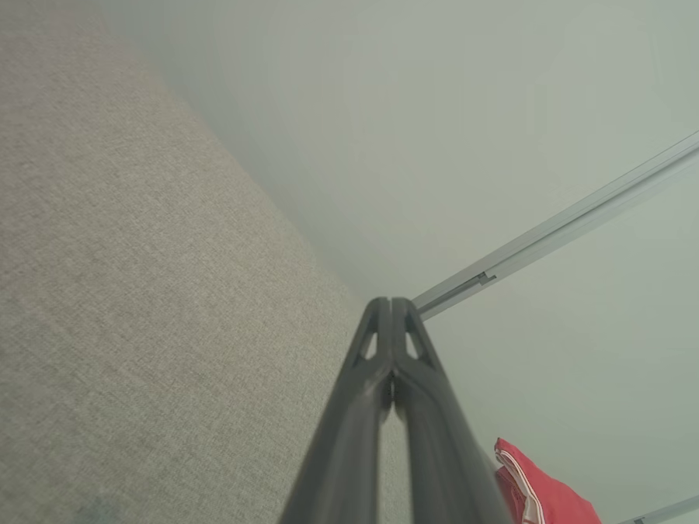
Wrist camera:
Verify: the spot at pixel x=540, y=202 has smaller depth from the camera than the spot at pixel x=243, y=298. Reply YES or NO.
NO
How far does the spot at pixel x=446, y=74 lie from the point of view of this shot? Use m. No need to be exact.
approximately 0.49 m
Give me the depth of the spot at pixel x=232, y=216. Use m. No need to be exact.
approximately 0.31 m
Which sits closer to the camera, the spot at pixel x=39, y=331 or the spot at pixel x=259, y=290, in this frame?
the spot at pixel x=39, y=331
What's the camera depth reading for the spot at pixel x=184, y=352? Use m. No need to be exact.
approximately 0.21 m
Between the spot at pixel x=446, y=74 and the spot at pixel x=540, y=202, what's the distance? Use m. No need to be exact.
approximately 0.22 m
